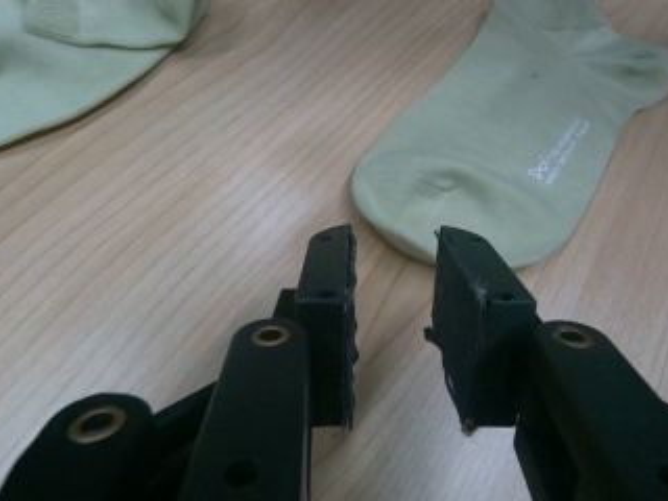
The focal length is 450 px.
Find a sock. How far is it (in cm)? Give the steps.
Location: (487, 163)
Edge pixels: (439, 82), (593, 189)
Size in the image = sqrt((593 - 439)**2 + (189 - 82)**2) = 188 px
Actual size ~ 7.8 cm
Distance from the camera = focal length * actual size / size in the image = 450 * 7.8 / 188 = 18.7 cm
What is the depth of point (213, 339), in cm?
12.7
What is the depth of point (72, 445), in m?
0.054
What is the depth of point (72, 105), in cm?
16.1
